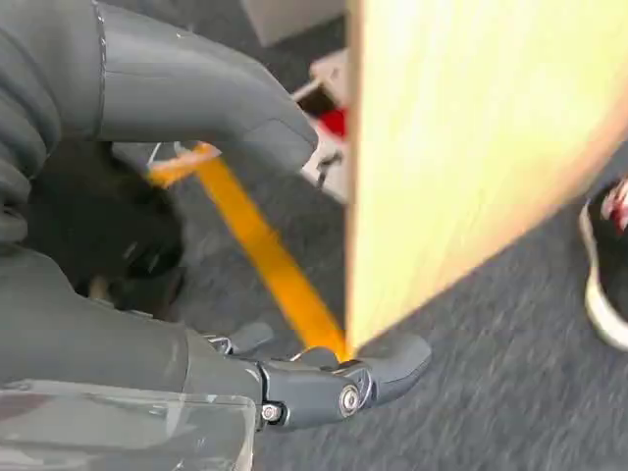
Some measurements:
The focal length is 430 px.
[request] Find the distance between the surface at [340, 301] and the surface at [403, 47].
(A) 95.4 cm
(B) 33.7 cm
(C) 160.5 cm
(D) 56.6 cm
[reply] (D)
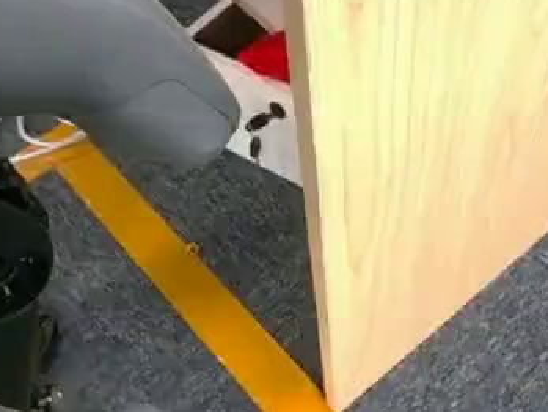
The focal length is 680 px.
[request] Find the distance between the surface at [457, 44] and the surface at [360, 186].
(A) 9.7 cm
(B) 6.4 cm
[reply] (A)
